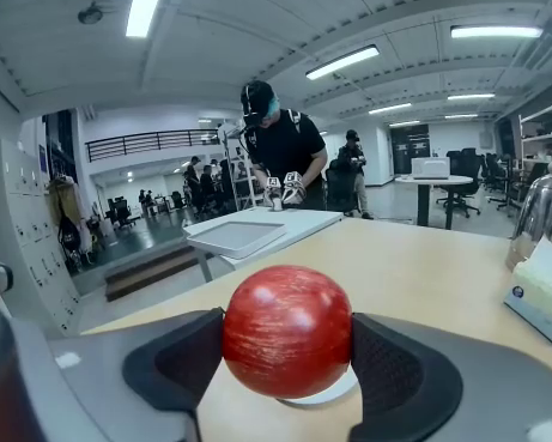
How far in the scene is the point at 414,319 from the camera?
21.5cm

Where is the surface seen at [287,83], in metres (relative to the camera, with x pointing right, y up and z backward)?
(0.215, 2.886, -3.275)

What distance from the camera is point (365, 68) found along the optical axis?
105.60 inches

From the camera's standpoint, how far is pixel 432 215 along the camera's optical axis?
2.603 meters

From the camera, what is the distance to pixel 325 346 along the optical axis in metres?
0.069

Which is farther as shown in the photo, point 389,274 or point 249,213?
point 249,213

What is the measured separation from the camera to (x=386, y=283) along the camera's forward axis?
31.7cm

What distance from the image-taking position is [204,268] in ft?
3.976

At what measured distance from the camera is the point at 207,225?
106.9 centimetres

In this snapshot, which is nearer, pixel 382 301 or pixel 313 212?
pixel 382 301

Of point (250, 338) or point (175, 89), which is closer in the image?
point (250, 338)

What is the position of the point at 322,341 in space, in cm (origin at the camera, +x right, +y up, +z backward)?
(2.0, -5.4, -6.9)

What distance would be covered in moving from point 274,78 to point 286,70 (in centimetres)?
32.2

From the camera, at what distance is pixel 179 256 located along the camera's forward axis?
243.8 centimetres

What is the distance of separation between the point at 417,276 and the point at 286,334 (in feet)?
1.253

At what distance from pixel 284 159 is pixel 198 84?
297.9cm

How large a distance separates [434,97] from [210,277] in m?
6.429

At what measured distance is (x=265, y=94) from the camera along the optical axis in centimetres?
85.5

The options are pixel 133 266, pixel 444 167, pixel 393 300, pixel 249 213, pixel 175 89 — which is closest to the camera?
pixel 393 300

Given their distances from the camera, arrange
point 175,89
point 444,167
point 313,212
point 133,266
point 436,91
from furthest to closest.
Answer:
point 436,91
point 175,89
point 133,266
point 444,167
point 313,212

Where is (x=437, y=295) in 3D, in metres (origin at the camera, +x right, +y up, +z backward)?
(0.289, -0.134, -0.241)

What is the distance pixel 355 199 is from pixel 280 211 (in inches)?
69.89

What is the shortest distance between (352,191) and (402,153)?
4340mm
